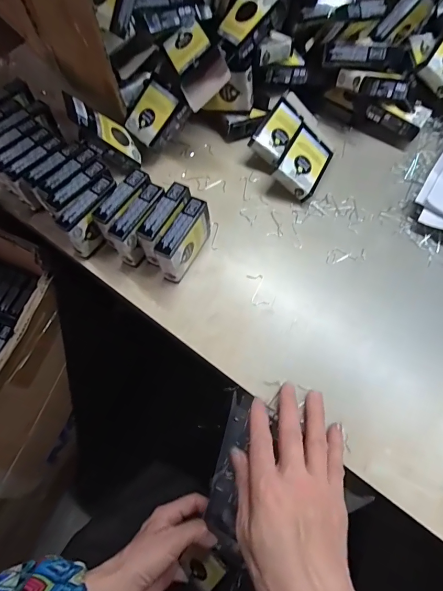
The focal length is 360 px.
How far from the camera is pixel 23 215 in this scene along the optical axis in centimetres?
42.5

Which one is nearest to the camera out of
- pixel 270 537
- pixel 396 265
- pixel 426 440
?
pixel 270 537

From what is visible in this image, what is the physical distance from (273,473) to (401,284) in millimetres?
237

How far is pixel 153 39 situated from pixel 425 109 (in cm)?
33.9

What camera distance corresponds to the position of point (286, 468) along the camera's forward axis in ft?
0.902

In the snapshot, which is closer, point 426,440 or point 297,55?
point 426,440

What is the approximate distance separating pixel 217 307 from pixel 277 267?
79 mm

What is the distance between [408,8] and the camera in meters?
0.403

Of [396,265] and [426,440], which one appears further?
[396,265]

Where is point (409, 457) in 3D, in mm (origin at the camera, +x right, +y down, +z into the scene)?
(165, 142, 315)

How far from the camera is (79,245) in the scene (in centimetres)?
37.4

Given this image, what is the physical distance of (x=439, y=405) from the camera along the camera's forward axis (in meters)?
0.332

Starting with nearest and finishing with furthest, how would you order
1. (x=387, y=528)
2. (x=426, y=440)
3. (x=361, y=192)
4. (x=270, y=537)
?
(x=270, y=537)
(x=426, y=440)
(x=361, y=192)
(x=387, y=528)

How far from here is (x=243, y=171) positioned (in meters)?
0.444

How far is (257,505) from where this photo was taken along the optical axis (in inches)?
9.98

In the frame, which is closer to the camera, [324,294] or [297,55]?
[324,294]

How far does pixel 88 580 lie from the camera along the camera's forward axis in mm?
321

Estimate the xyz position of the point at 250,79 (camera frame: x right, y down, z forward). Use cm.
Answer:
(3.4, -25.1, 41.8)

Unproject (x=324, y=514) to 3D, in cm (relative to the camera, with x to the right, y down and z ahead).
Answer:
(7.5, 15.8, 25.9)

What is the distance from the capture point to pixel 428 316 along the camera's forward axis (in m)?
0.364

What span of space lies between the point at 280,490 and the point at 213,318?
0.167 m

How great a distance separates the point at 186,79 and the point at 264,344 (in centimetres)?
30.1

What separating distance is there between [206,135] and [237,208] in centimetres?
12.3
